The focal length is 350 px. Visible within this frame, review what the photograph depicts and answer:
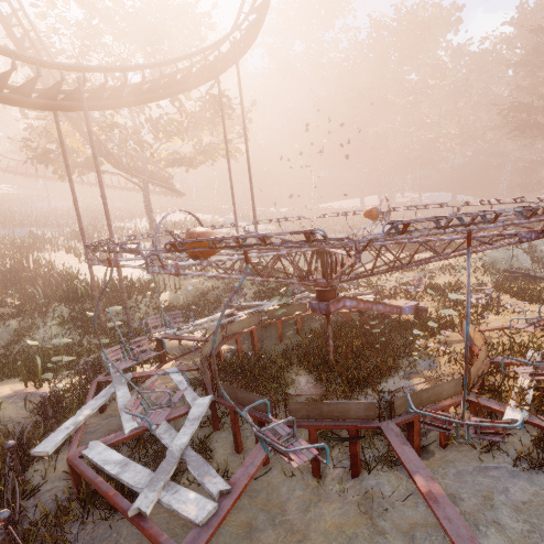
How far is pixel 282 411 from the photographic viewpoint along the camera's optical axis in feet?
27.1

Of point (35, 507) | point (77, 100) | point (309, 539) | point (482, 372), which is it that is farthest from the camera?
point (77, 100)

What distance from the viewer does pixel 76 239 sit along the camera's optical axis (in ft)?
116

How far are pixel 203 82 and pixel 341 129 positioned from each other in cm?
4591

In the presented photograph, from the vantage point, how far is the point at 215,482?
4.67 metres

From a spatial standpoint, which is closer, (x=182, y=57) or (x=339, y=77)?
(x=182, y=57)

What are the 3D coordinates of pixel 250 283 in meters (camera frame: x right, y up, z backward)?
(-1.06, -0.66, -18.10)

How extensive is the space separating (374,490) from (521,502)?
2.07 meters

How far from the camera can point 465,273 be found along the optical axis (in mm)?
17721

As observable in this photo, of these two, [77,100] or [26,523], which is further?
[77,100]

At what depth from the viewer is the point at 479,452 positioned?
561 cm

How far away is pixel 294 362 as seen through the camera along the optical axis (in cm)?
998

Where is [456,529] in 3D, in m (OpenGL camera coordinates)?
(2.04, -2.85, -3.62)

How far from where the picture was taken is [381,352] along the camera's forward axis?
10031 mm

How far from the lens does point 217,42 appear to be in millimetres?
16825

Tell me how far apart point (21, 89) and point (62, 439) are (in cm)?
1152

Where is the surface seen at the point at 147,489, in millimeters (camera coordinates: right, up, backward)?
(-1660, -2912, -4570)

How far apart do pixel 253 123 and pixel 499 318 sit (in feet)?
182

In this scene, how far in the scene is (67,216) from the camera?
47328 millimetres

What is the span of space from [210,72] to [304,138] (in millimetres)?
57372

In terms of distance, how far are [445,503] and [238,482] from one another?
105 inches

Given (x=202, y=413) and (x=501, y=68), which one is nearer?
(x=202, y=413)

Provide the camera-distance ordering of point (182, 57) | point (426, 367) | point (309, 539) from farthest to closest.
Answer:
1. point (182, 57)
2. point (426, 367)
3. point (309, 539)
